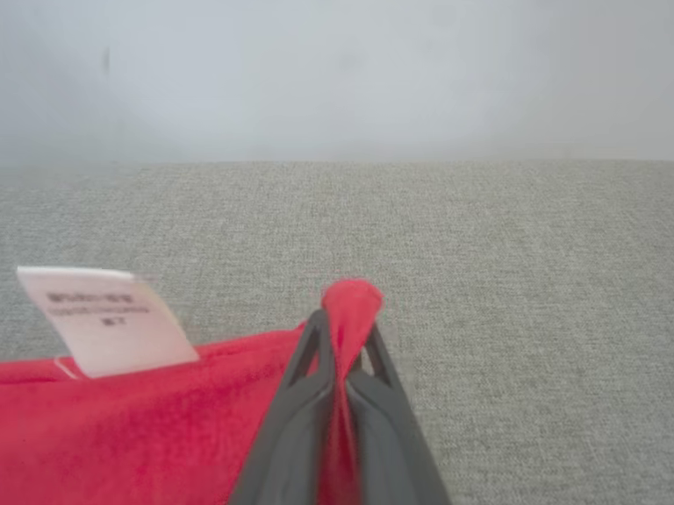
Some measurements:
Weighing the pale wall @ x=354, y=48 against the grey cushion @ x=582, y=311 for camera distance, the nearer is the grey cushion.
The point at x=132, y=402 and the point at x=587, y=148 differ in depth, and the closer of them is the point at x=132, y=402.
The segment joining the grey cushion @ x=582, y=311 and the pale wall @ x=354, y=48 has a length of 26.6cm.
Comparing the point at x=554, y=172 and the point at x=526, y=261, the smaller distance from the camera belongs to the point at x=526, y=261.
Relative to the camera, the point at x=609, y=97 is deeper than the point at x=440, y=176 by 13.9cm.
Measured from the camera, the point at x=498, y=141 is 38.4cm away.
